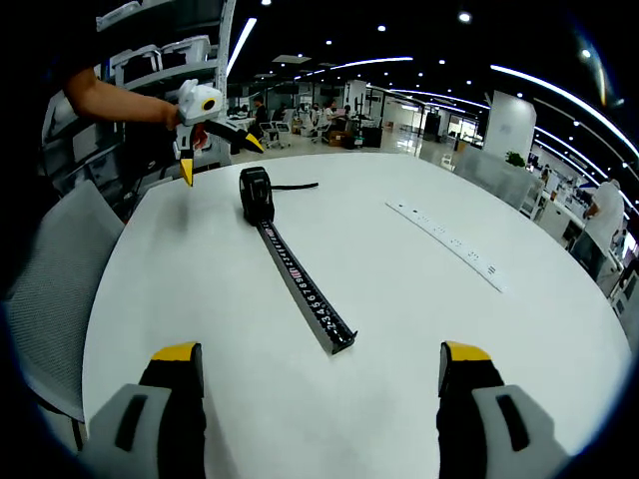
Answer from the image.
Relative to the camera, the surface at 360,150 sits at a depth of 426 cm.
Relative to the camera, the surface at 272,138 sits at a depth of 432 cm.
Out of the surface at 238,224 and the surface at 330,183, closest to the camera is the surface at 238,224.
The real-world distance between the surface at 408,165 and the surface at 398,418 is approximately 84 cm.
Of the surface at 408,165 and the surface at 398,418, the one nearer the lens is the surface at 398,418.
